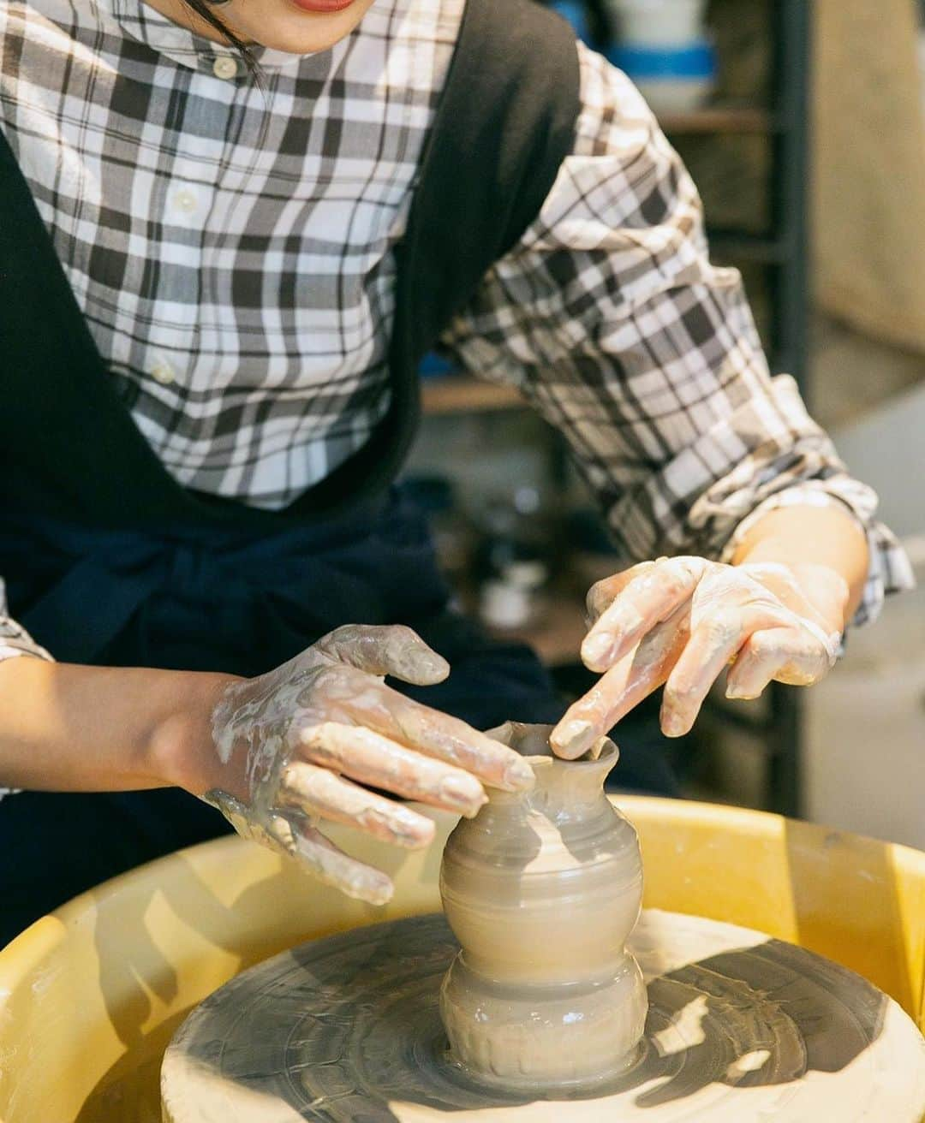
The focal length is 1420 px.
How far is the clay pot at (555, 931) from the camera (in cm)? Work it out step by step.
Endpoints: (544, 725), (544, 1093)
Real size ~ 20.4 cm
Apparent size = 1093 - 725 = 368 px
Distance = focal length * real size / apparent size = 1420 * 20.4 / 368 = 78.7 cm
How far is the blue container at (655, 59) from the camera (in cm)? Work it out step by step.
Endpoints: (609, 59), (714, 57)
Real size ~ 15.4 cm
Apparent size = sqrt((714 - 609)**2 + (59 - 57)**2) = 105 px
Distance = focal length * real size / apparent size = 1420 * 15.4 / 105 = 208.3 cm
